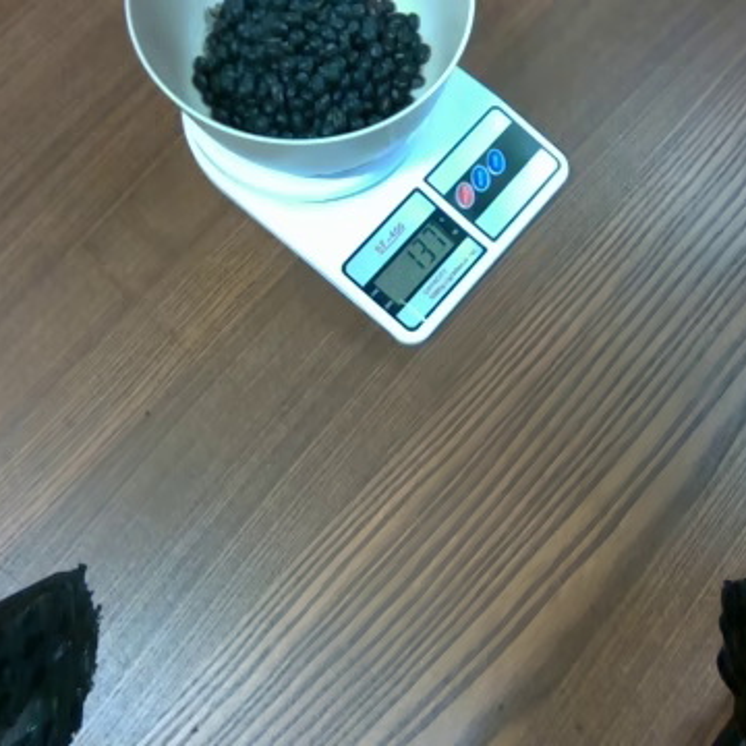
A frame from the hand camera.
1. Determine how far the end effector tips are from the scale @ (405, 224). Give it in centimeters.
31.4 cm
